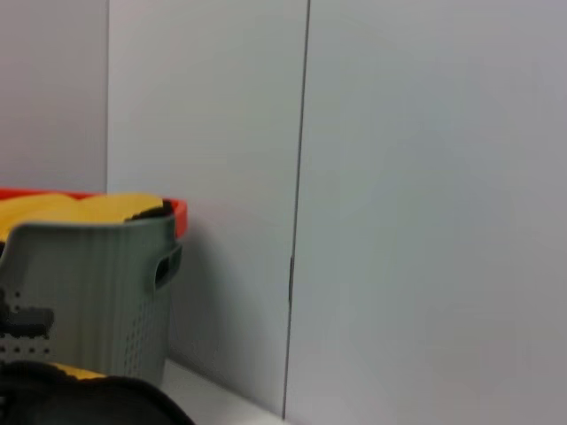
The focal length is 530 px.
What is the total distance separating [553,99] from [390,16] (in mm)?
141

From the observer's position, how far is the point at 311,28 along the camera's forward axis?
1.568 feet

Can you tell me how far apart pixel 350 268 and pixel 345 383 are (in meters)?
0.111

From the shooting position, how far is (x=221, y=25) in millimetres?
564

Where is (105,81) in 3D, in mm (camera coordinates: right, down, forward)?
(-245, -176, 721)

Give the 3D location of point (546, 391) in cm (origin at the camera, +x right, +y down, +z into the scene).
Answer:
(18.4, 12.8, 38.8)

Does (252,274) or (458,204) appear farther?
(252,274)

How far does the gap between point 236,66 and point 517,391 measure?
393 mm

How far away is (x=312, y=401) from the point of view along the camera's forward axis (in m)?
0.542

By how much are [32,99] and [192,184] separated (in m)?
0.235

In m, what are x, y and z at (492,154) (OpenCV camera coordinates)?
(0.145, -0.042, 0.386)

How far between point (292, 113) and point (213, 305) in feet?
0.817

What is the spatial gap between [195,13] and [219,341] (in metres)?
0.370

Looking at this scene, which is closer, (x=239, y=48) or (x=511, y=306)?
(x=511, y=306)

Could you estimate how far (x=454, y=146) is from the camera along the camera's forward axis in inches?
15.88

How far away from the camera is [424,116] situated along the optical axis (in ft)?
1.367

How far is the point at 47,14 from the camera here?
0.670 m

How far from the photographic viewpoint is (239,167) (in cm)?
56.6

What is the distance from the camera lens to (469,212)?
401mm

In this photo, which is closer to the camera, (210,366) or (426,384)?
(426,384)

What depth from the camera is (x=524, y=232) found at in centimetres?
38.1
